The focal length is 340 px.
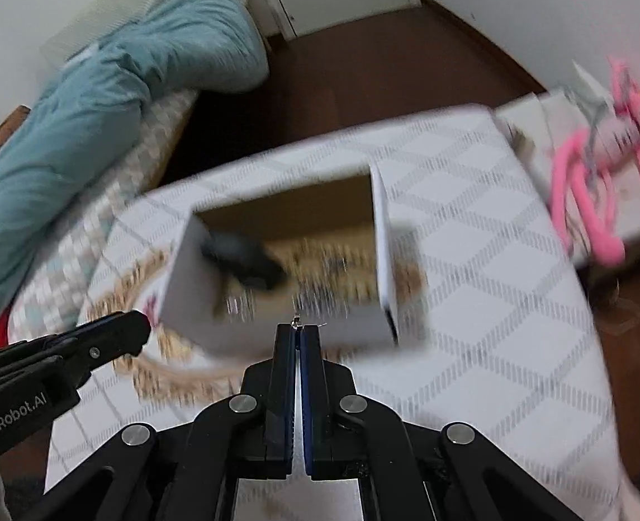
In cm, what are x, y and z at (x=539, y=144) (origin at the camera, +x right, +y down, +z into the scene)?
(48.1, -24.4, 60.7)

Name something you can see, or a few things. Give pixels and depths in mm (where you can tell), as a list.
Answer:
- box [193,297]: 290 mm
- tiny silver earring [298,321]

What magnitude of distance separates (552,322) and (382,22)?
2.072 metres

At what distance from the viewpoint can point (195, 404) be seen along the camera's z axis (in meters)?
0.272

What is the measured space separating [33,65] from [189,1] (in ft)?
5.226

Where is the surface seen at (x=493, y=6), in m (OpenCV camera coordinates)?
(0.686, -0.944, 0.920)

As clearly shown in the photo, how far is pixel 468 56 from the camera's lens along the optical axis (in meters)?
1.216

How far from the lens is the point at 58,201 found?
0.454 meters

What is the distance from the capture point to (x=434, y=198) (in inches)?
12.42

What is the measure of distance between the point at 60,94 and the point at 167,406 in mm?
695

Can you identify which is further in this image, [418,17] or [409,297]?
[418,17]

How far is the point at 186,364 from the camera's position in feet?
0.981

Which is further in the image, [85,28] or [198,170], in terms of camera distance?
[85,28]

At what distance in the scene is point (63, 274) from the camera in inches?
16.70

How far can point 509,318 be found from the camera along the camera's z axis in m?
0.232

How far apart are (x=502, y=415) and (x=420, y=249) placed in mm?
155

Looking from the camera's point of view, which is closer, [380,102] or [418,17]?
[380,102]

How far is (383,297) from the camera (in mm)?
199
